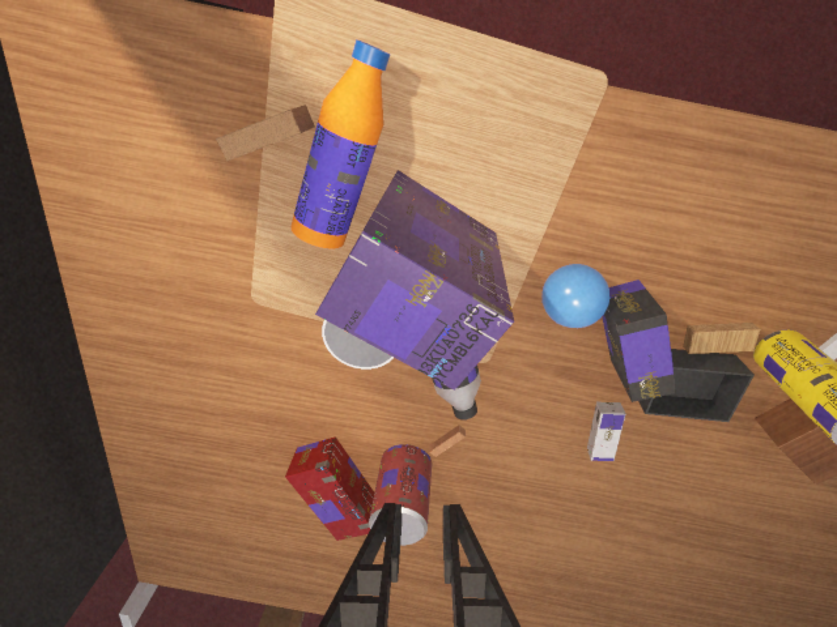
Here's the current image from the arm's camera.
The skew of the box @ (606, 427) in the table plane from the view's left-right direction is 88 deg.
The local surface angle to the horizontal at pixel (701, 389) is 0 deg.
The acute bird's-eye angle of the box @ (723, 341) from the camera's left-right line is 6 deg.
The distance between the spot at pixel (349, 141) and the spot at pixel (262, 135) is 8.1 centimeters.
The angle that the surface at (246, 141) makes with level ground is 0 deg.
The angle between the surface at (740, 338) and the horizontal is 0 deg.
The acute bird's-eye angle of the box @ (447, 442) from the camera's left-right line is 47 deg.
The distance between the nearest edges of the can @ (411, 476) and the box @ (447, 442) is 1.1 centimeters.
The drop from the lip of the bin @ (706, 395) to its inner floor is 3.6 centimeters.
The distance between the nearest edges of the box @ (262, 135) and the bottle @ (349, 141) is 0.8 centimeters.
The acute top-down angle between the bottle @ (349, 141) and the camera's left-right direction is 68 deg.
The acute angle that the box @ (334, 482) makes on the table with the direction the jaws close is 65 deg.
